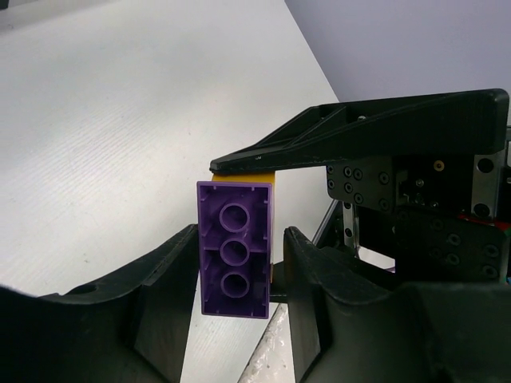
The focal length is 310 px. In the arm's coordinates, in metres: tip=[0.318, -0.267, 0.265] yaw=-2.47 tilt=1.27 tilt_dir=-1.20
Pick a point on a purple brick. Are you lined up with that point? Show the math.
Purple brick: at (234, 247)
Going straight down, the gripper lands at: (241, 232)
Offset right in the image ≈ -0.003 m
Offset up in the image ≈ -0.008 m
Image right, in the arm's axes = (cos(yaw), sin(yaw)) = (cos(-2.47), sin(-2.47)) = (-0.783, -0.622)
Image up, in the arm's axes = (-sin(yaw), cos(yaw)) = (0.622, -0.783)
Move = offset right * image right + offset up * image up = -0.003 * (-0.783, -0.622) + (-0.008) * (0.622, -0.783) = (-0.003, 0.008) m
Target = tip + move = (0.318, -0.267) + (-0.003, 0.008) = (0.315, -0.259) m
Distance to move = sqrt((-0.003)^2 + 0.008^2) = 0.009 m
Lined up (within 0.02 m)? 0.009 < 0.02, so yes
